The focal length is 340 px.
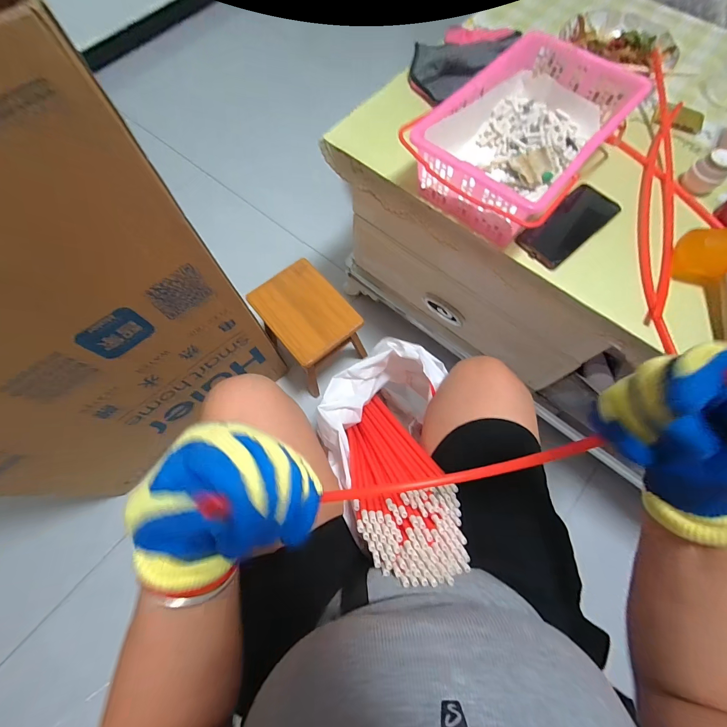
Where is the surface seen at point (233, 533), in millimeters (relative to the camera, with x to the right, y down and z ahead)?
(-66, 87, 171)

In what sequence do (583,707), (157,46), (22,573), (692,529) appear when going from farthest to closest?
(157,46)
(22,573)
(692,529)
(583,707)

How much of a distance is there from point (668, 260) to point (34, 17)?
2.393 feet

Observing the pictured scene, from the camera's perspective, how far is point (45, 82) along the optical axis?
26.3 cm

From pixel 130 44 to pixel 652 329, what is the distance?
7.244 feet

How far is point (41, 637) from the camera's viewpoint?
844 mm

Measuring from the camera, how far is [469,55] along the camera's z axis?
0.613 meters

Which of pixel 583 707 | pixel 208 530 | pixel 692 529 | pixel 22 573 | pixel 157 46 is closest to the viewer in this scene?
pixel 208 530

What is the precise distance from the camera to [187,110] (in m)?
1.525

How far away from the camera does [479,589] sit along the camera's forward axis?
357 millimetres

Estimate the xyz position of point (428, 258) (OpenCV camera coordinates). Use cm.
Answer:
(13.5, -21.8, 69.7)

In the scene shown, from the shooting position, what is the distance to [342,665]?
23.0cm

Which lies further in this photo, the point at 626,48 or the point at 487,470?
the point at 626,48

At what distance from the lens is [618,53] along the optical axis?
0.649m

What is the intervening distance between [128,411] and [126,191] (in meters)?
0.396

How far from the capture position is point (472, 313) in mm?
735

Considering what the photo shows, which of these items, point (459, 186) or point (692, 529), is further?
point (459, 186)

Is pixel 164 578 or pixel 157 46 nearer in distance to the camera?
pixel 164 578

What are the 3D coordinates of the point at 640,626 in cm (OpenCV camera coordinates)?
(24.1, 22.9, 29.3)

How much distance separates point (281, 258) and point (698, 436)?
3.448ft

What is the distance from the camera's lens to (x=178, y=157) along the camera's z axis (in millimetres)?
1357

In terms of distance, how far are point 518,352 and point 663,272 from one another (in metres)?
0.302

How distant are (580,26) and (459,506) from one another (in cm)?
92.7
